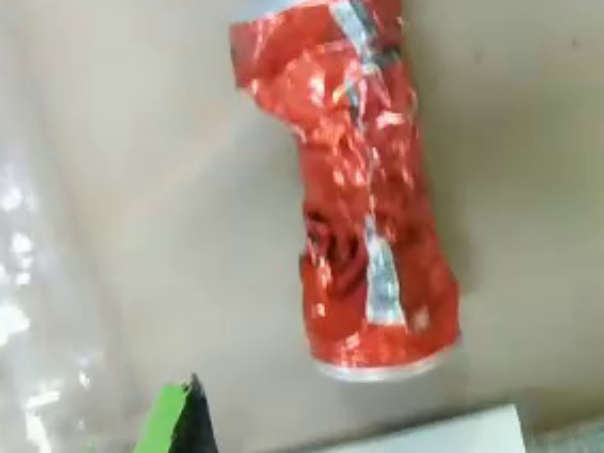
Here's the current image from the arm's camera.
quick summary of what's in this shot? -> A crushed red can lies on a beige surface, with shiny clear plastic on the left and a green and black tip poking in at the bottom.
So how far is the red can @ [348, 193] from the point at [133, 298] in meters? Just the number. -> 0.11
how far is it the point at [154, 325] to the point at [577, 332]
I need it in meters. Just the number. -> 0.16
How far away does the point at [154, 325] sit from the point where this was shot in meters? Just the number. -> 0.30
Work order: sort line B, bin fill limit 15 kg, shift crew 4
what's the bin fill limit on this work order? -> The bin fill limit is 15 kg.
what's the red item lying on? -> a plain beige surface
What depth does the camera see the red can @ [348, 193] at in meters? Just the number. -> 0.23
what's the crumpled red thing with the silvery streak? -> It's a crushed drinks can.
